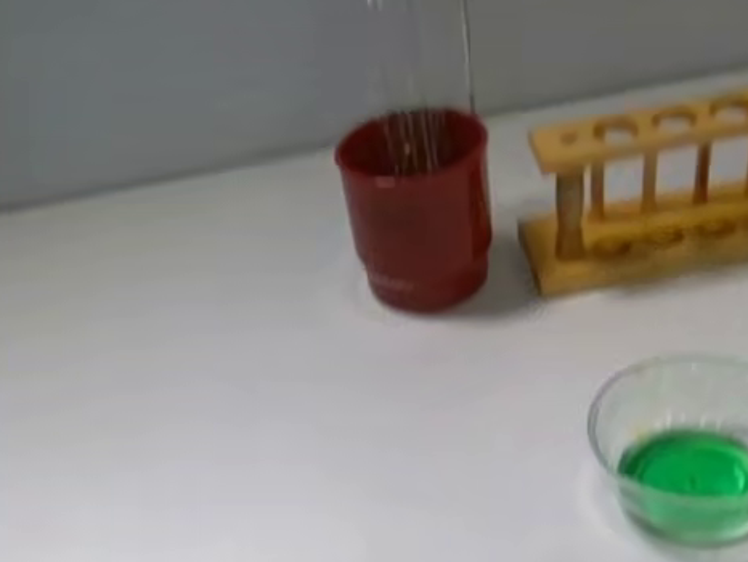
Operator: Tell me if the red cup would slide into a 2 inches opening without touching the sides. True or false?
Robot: False.
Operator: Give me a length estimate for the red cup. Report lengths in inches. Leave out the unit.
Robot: 4.3
